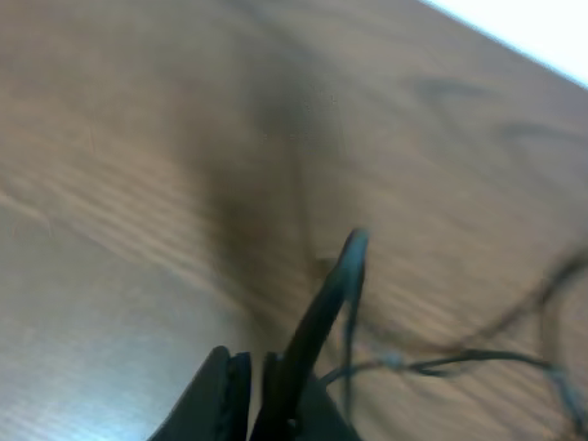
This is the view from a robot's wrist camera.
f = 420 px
Who's farther from the camera here, the spot at [476, 232] or the spot at [227, 208]?
Answer:
spot at [476, 232]
which is nearer, the spot at [459, 307] or the spot at [208, 293]
Answer:
spot at [208, 293]
Determine the distance from the spot at [208, 293] to the spot at [427, 235]. Measure in inches. Digits only.
Answer:
7.4
Distance from camera to the spot at [491, 294]: does it exceed 30 inches?
Answer:
no
